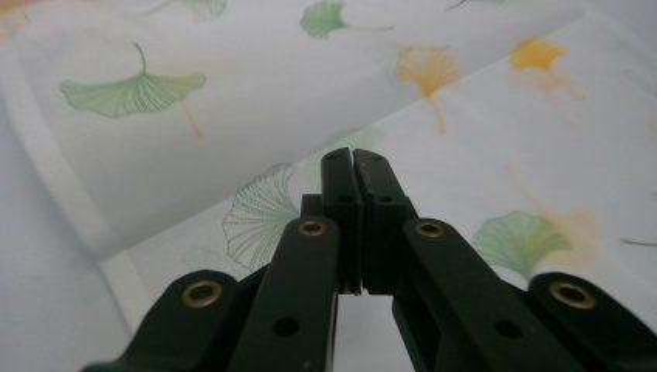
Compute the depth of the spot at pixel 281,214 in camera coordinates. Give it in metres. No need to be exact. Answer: Close to 0.15 m.
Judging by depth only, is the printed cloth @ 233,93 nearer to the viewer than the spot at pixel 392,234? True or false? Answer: False
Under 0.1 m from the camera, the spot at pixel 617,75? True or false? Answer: False
